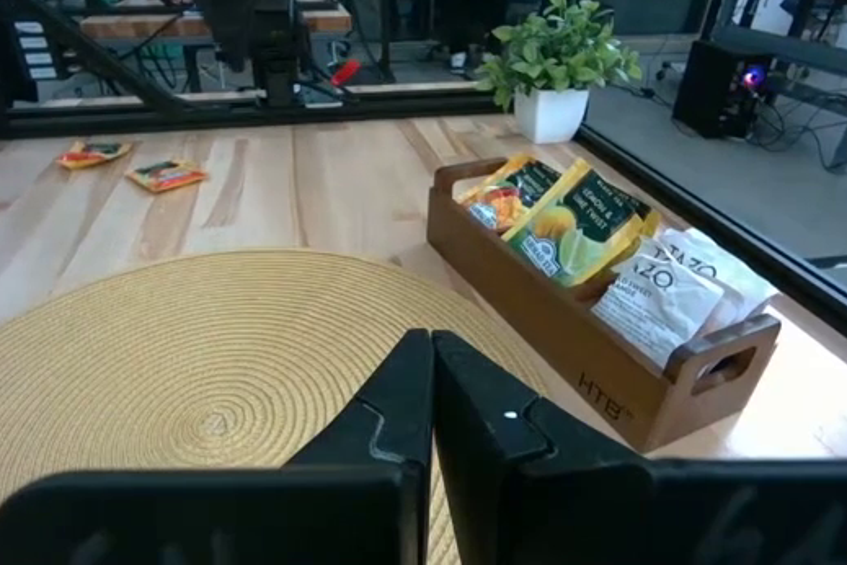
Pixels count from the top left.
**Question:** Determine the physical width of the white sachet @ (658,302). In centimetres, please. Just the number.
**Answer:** 5.5

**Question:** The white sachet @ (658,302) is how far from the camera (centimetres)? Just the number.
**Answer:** 27.6

